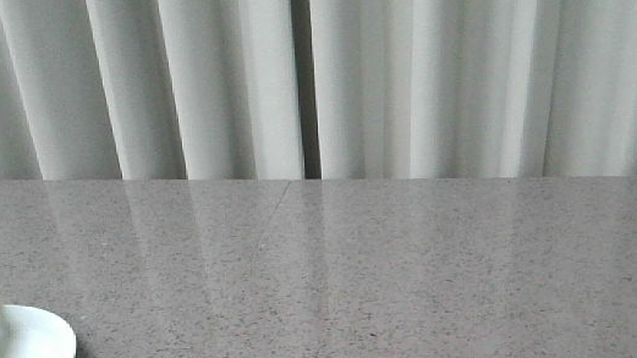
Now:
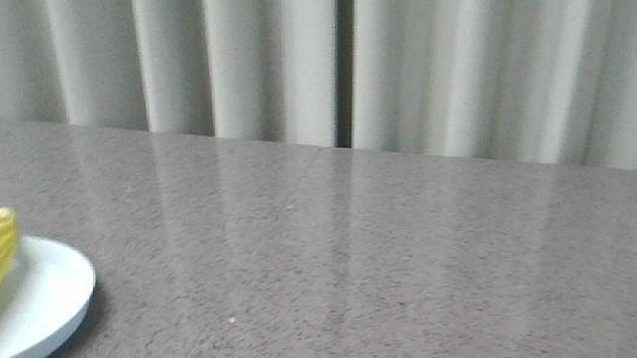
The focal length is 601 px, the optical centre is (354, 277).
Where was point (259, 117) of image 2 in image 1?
[227, 156]
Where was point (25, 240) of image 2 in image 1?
[6, 307]
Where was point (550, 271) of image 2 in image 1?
[513, 288]
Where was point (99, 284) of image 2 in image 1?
[81, 344]
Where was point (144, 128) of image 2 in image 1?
[116, 177]
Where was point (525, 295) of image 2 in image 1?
[489, 314]
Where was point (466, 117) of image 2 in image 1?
[426, 139]
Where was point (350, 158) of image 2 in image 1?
[319, 189]
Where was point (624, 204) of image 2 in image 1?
[582, 211]
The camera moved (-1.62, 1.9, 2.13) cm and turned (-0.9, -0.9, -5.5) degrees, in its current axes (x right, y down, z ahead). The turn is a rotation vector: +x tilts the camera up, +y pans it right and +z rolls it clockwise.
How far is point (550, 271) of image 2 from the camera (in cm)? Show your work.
Match in image 1: (513, 288)
Lens distortion: small
With the camera's turn undone = (513, 288) rotated by (0.9, 0.9, 5.5) degrees = (522, 294)
Disparity in x = 522 − 550 = -28 px
Pixels from centre = 522 − 354 = 168 px
Depth = (focal length × move right − pixels from centre × move ahead) ÷ disparity = (601 × (-1.62) − 168 × 2.13) ÷ (-28) = (-973.62 − 357.84) ÷ (-28) = -1331.46 ÷ (-28) = 47.6 cm
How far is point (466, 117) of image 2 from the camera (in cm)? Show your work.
Match in image 1: (426, 139)
Lens distortion: small
With the camera's turn undone = (426, 139) rotated by (0.9, 0.9, 5.5) degrees = (449, 137)
Disparity in y = 137 − 117 = 20 px
Pixels from centre = 137 − 277 = -140 px
Depth = (focal length × move down − pixels from centre × move ahead) ÷ disparity = (601 × 1.9 − (-140) × 2.13) ÷ 20 = (1141.9 − (-298.2)) ÷ 20 = 1440.1 ÷ 20 = 72.0 cm
